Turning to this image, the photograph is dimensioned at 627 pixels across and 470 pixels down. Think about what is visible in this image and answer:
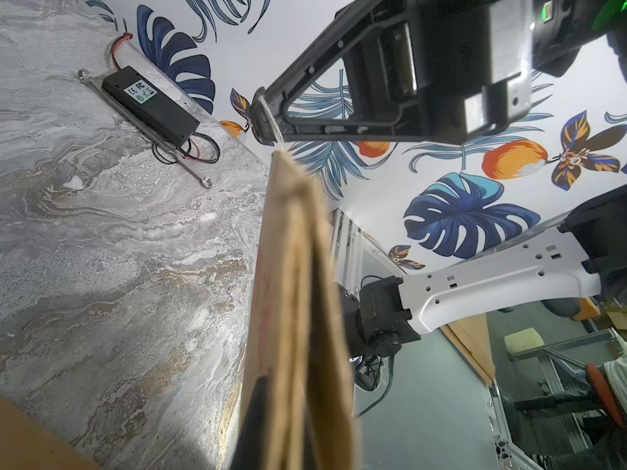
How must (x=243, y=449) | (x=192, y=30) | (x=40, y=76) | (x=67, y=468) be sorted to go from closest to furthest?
(x=243, y=449) < (x=67, y=468) < (x=40, y=76) < (x=192, y=30)

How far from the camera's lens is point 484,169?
62.0 centimetres

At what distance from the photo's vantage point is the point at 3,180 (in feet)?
0.95

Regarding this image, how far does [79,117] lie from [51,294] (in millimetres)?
240

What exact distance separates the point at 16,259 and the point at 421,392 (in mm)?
669

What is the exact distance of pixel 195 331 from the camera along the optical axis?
36.9 cm

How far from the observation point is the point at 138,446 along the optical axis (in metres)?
0.28

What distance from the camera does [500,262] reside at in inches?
16.29

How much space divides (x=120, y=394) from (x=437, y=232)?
66.2 centimetres

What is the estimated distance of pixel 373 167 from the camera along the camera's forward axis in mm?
666

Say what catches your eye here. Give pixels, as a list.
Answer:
- thin pale string [276, 127]

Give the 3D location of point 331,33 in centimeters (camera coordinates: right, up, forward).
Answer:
(0.8, 9.3, 15.0)

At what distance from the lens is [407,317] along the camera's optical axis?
442mm

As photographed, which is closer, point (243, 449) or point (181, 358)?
point (243, 449)

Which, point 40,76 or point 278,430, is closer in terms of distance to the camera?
point 278,430

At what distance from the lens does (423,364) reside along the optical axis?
683 millimetres

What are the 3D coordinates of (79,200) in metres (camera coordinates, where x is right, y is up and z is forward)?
(-0.281, 0.038, 0.337)

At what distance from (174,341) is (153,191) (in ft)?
0.66
